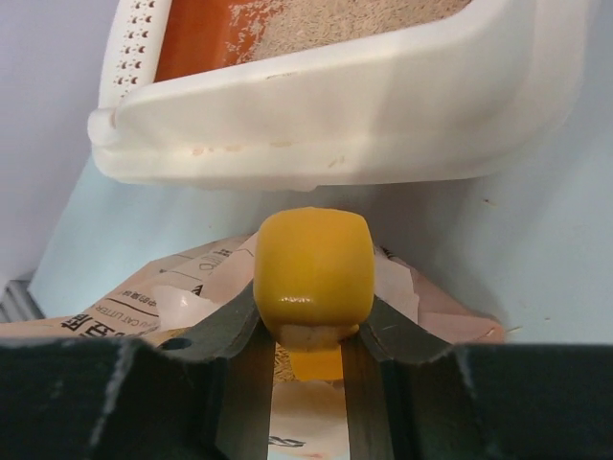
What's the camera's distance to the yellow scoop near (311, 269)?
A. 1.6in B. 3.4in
B

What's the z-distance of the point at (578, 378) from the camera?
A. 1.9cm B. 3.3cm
B

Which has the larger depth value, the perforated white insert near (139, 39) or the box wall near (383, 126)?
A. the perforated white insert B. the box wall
A

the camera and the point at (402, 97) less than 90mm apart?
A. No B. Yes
A

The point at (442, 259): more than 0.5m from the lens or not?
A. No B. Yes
A

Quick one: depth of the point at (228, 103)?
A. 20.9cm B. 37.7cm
A

